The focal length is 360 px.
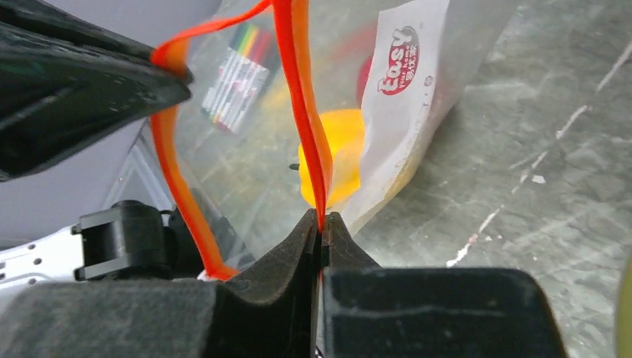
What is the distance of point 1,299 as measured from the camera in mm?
341

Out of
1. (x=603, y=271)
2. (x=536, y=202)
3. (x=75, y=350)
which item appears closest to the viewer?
(x=75, y=350)

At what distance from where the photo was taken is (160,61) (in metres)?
0.144

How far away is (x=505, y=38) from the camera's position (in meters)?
0.298

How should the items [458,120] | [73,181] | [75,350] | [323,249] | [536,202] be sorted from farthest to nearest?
[73,181]
[458,120]
[536,202]
[323,249]
[75,350]

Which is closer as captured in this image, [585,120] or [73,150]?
[73,150]

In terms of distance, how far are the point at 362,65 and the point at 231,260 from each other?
11.16 inches

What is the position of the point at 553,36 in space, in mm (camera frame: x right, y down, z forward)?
(191, -114, 276)

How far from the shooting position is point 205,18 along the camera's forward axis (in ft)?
1.900

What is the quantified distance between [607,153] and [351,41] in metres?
0.265

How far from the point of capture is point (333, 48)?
412 mm

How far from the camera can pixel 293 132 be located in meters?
0.432

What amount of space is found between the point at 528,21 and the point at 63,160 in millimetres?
336

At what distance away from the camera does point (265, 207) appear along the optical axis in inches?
17.42

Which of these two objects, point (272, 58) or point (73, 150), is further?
point (272, 58)

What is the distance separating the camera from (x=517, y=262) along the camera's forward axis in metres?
0.270

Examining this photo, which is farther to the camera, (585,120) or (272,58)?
(272,58)

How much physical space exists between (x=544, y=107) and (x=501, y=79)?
0.043 meters

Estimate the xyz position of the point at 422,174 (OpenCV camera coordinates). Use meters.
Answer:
(0.098, -0.004, 0.327)

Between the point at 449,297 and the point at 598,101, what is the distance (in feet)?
0.991

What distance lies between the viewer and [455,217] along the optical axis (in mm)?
304

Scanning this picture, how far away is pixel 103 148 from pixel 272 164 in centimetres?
36.3

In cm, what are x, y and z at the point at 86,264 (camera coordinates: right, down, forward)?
(-21.7, 8.1, 35.6)
